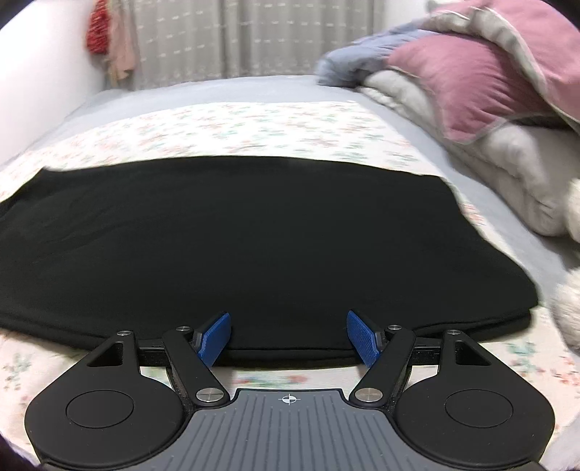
Q: Which is nearest the camera out of the spot at pixel (429, 175) and the spot at pixel (260, 407)?
A: spot at pixel (260, 407)
Q: Looking at this photo, what's the depth of the spot at pixel (306, 155)? Answer in centimeters. Just the number.
A: 32.6
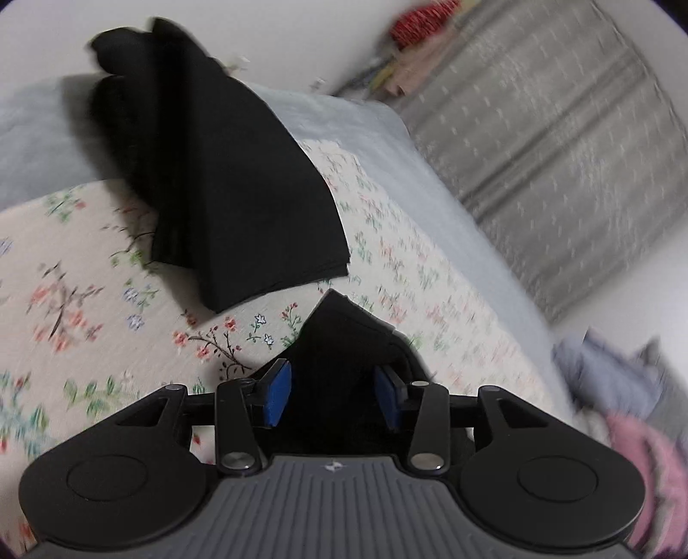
Q: Which is nearest the camera out of the spot at pixel (194, 196) and the spot at pixel (464, 182)?
A: spot at pixel (194, 196)
Q: Looking at this photo, what's the depth of the spot at pixel (564, 133)? Answer in centimeters. Just the number.
A: 157.1
